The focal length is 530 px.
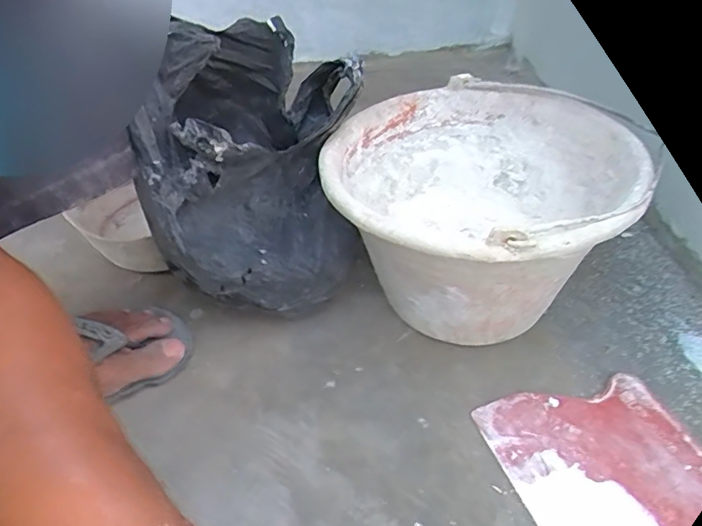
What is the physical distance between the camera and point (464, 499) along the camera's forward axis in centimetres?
37.7

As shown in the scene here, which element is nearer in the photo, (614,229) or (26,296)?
(26,296)

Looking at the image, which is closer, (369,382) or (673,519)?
(673,519)

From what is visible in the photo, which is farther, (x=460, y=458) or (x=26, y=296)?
(x=460, y=458)

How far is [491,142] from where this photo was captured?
21.38 inches

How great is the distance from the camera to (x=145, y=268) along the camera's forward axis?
0.55 meters

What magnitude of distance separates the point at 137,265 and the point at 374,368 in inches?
10.71

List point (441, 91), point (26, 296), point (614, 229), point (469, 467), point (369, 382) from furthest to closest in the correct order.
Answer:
point (441, 91)
point (369, 382)
point (469, 467)
point (614, 229)
point (26, 296)

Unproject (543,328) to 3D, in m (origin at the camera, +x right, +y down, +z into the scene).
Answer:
(0.179, 0.061, 0.494)

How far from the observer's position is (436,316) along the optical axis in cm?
44.8

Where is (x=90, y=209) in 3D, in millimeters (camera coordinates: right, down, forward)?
(-294, -61, 600)

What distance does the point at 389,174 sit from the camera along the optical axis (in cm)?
52.7

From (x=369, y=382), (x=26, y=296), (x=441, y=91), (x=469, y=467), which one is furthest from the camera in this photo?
(x=441, y=91)

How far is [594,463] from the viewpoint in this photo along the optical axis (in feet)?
1.29

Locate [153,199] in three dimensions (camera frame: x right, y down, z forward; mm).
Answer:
(-147, -47, 397)

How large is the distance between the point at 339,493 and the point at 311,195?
0.814ft

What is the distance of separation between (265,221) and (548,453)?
0.29 m

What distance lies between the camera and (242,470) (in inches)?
15.90

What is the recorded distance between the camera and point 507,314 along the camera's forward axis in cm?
43.1

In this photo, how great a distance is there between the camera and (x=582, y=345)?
1.563 feet

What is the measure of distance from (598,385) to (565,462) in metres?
0.08

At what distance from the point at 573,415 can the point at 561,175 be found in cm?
22.6

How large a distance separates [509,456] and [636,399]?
4.75 inches
